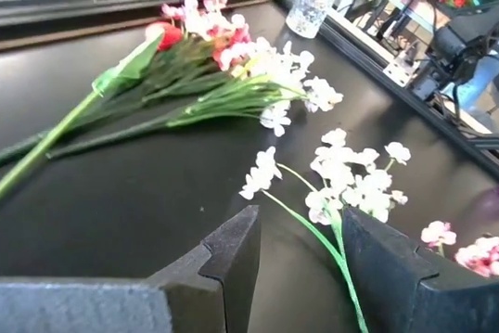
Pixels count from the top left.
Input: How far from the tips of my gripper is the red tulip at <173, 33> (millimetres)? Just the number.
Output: 340
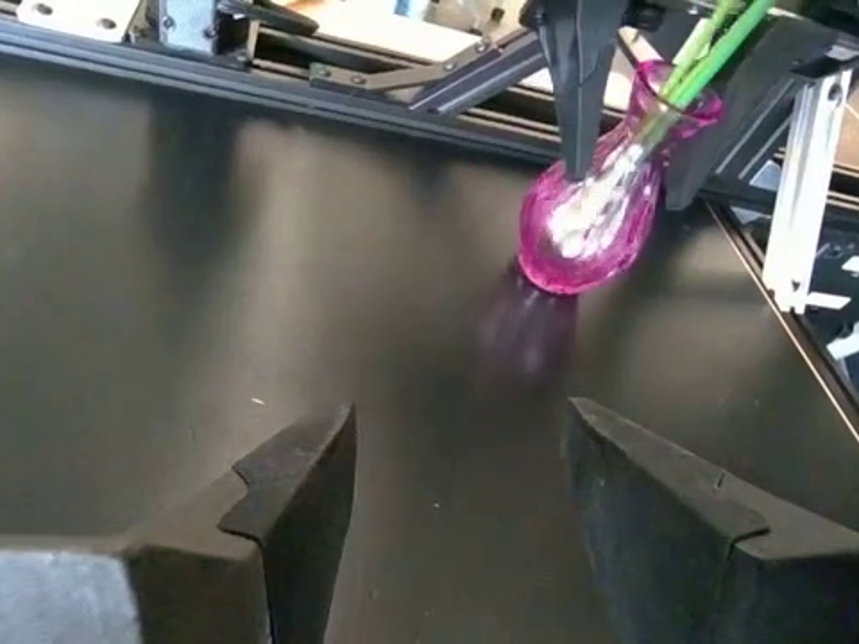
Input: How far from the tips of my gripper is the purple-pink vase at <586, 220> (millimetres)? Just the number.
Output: 174
